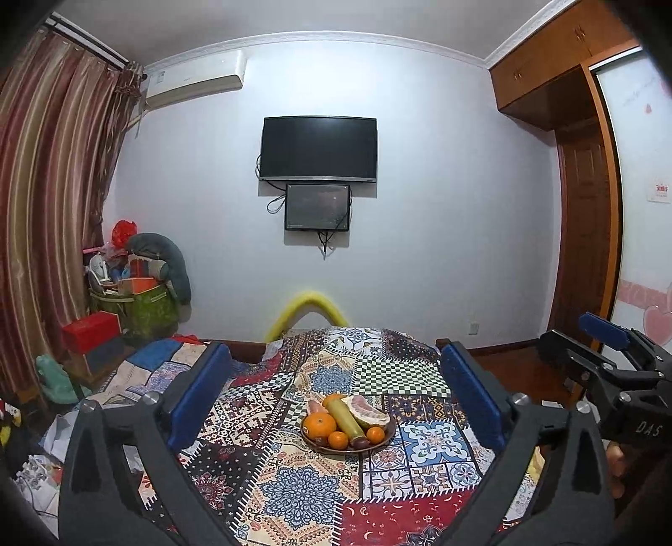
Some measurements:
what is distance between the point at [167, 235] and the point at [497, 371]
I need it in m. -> 2.62 metres
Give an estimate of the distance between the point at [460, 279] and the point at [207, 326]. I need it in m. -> 1.85 metres
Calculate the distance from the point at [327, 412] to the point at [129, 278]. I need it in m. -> 1.45 metres
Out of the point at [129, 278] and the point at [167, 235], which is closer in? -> the point at [129, 278]
